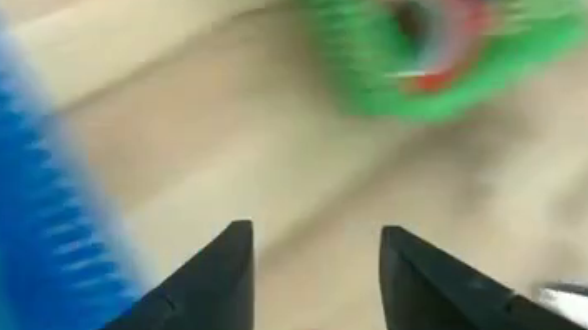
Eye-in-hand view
The spot at (174, 247) and the spot at (438, 7): distance in centimeters? 22 cm
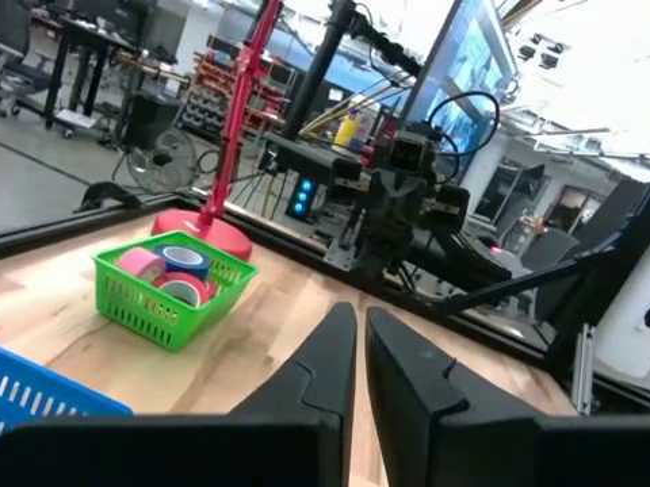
The spot at (467, 342) and the spot at (438, 369): distance in centimeters? 75 cm
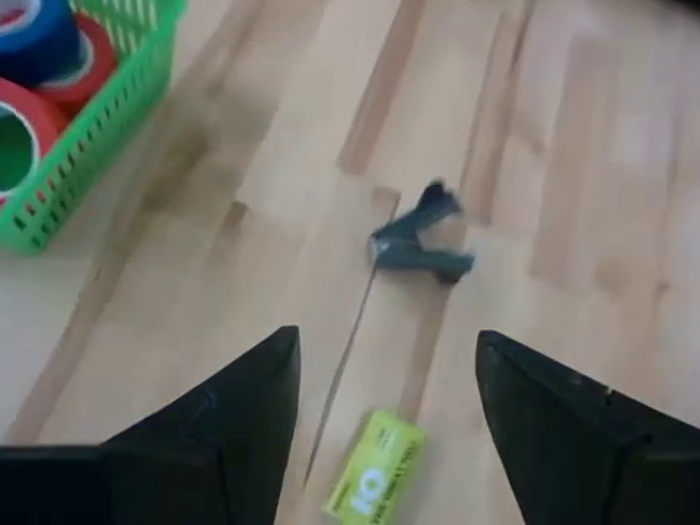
The spot at (140, 254) and the spot at (315, 188): distance in centimeters? 11 cm
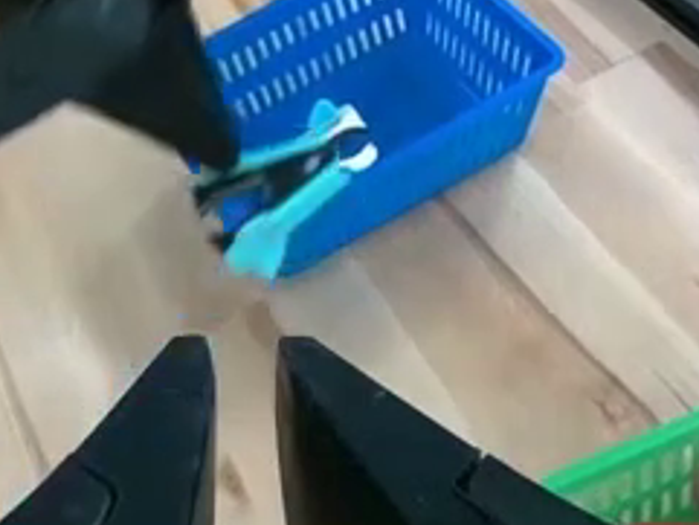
The spot at (601, 509) and the spot at (656, 390): distance in centimeters? 8 cm
